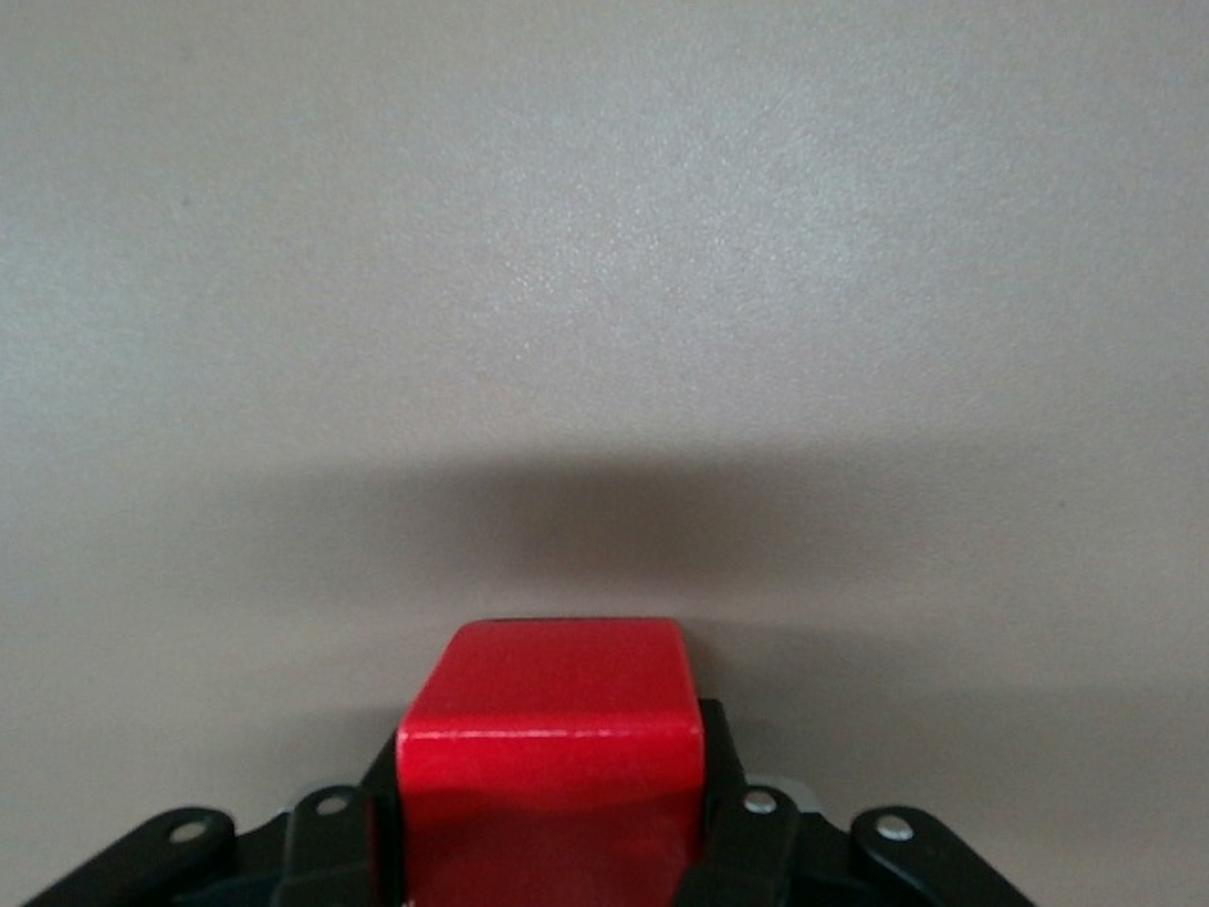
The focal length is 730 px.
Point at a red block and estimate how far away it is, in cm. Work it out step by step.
Location: (552, 741)
Edges: (397, 763), (703, 763)
Size in the image = 703 - 397 = 306 px
Physical size ≈ 4.9 cm
Distance from the camera = focal length * physical size / size in the image = 730 * 4.9 / 306 = 11.7 cm
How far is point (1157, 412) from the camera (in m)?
0.149
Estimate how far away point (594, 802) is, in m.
0.117
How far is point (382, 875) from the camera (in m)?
0.112
